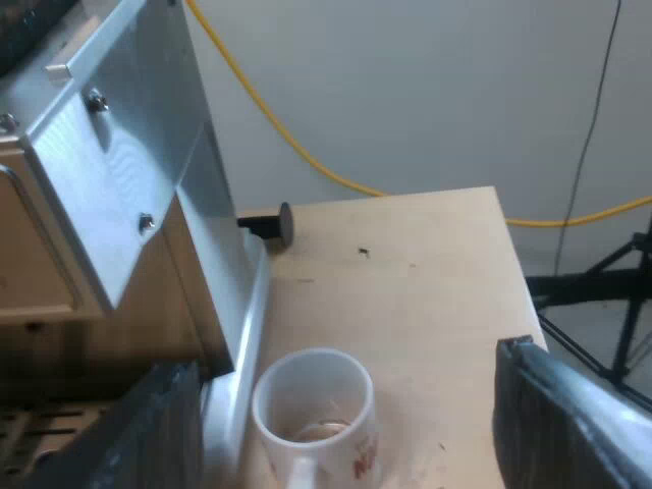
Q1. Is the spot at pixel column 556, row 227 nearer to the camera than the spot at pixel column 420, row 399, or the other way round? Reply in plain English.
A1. The nearer one is the spot at pixel column 420, row 399.

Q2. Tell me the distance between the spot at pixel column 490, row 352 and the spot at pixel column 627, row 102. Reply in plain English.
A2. About 31 inches.

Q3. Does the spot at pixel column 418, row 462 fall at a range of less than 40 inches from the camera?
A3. Yes

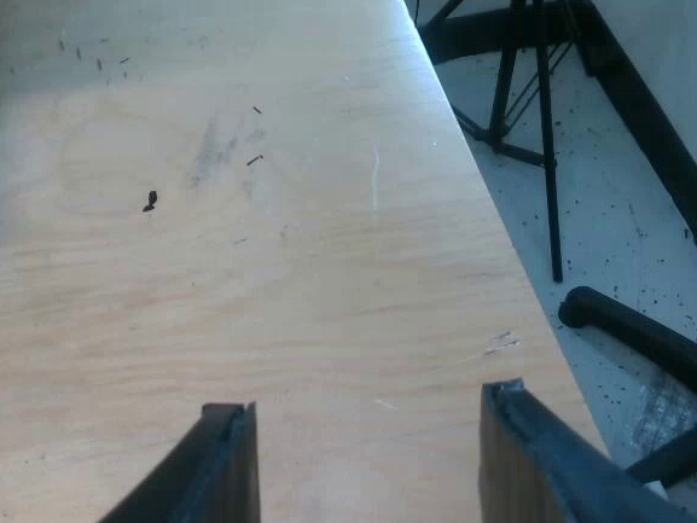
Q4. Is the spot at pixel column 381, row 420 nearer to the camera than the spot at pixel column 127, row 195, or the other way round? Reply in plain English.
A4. The nearer one is the spot at pixel column 381, row 420.

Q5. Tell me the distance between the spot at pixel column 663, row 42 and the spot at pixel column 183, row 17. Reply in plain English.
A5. About 43 inches.

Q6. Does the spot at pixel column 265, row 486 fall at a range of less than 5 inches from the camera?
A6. No

